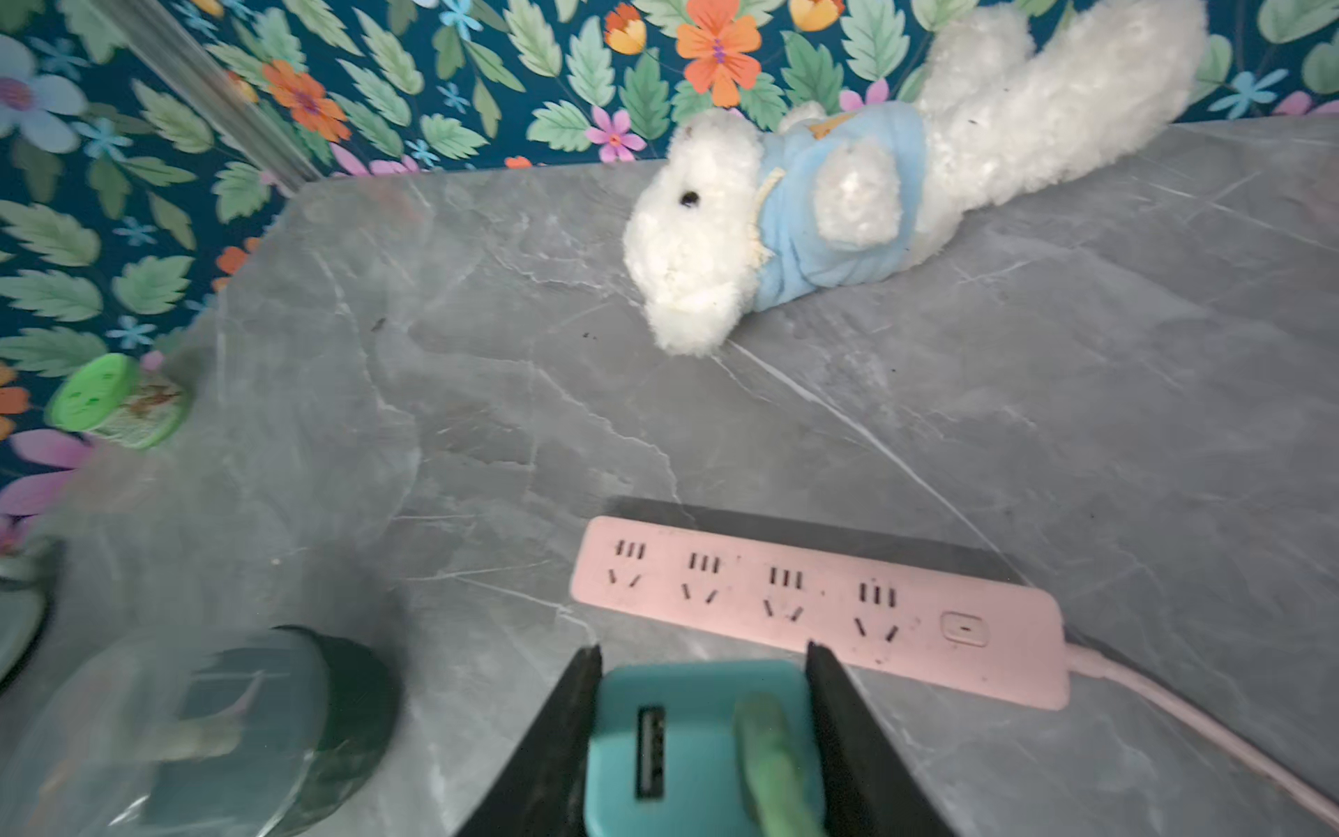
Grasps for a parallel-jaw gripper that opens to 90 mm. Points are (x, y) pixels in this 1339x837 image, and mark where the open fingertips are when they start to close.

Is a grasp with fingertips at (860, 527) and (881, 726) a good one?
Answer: Yes

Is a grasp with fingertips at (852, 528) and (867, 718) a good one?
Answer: Yes

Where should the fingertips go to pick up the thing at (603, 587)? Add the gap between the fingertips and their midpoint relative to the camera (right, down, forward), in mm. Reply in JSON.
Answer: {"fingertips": [[779, 678], [794, 534]], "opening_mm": 66, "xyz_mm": [50, 93, 241]}

